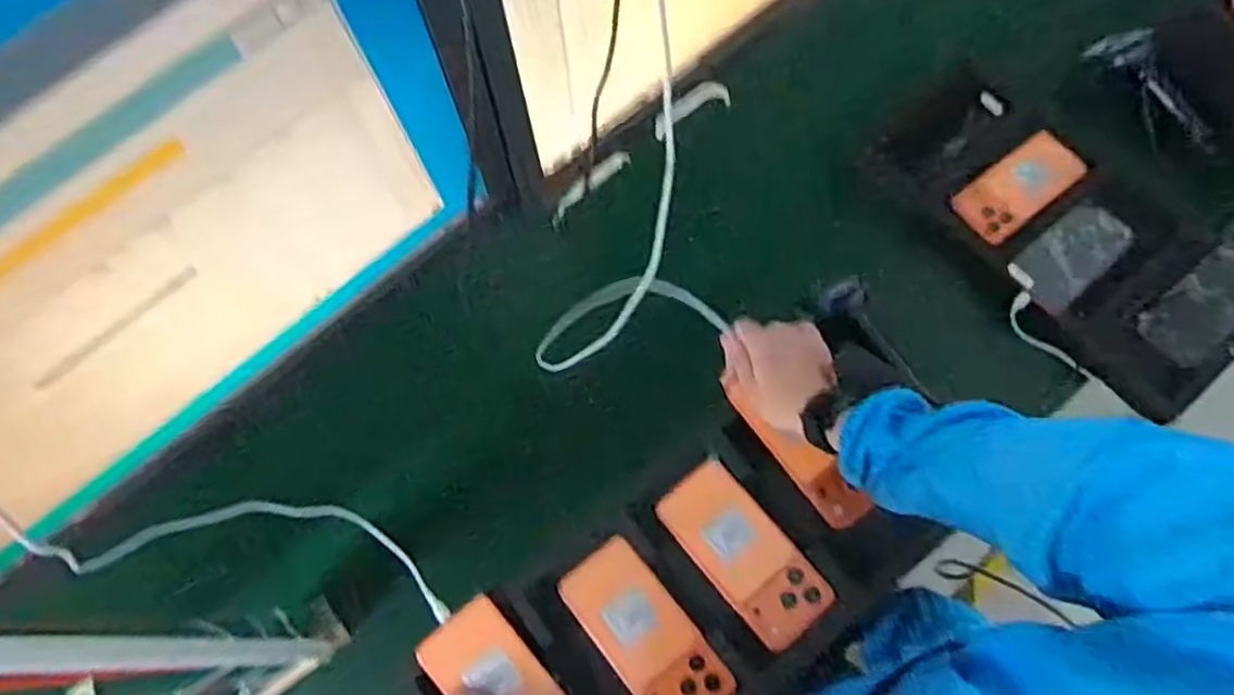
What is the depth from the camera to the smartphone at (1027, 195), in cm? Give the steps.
Edges: (968, 227), (1066, 145)
True size across the line of sight ≈ 15.5 cm
Apparent size = sqrt((1066 - 968)^2 + (227 - 145)^2) = 128 px
Focal length ≈ 750 px
Distance from the camera = focal length * true size / apparent size = 750 * 15.5 / 128 = 90.8 cm
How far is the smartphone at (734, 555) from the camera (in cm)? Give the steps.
Edges: (679, 482), (808, 629)
True size across the line of sight ≈ 17.5 cm
Apparent size = sqrt((808 - 679)^2 + (629 - 482)^2) = 196 px
Distance from the camera = focal length * true size / apparent size = 750 * 17.5 / 196 = 67.0 cm
